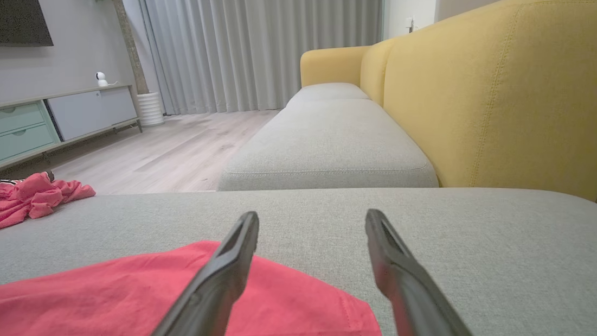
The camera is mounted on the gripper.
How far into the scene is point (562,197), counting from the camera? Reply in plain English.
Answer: From the viewpoint of this photo, point (562,197) is 38.4 cm away.
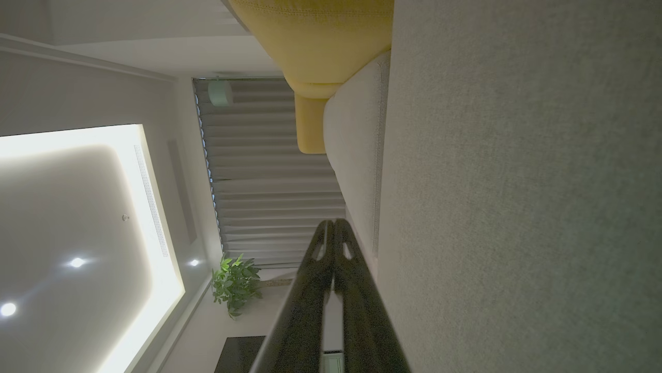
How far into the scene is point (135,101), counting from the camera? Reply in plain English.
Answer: From the viewpoint of this photo, point (135,101) is 271.8 cm away.
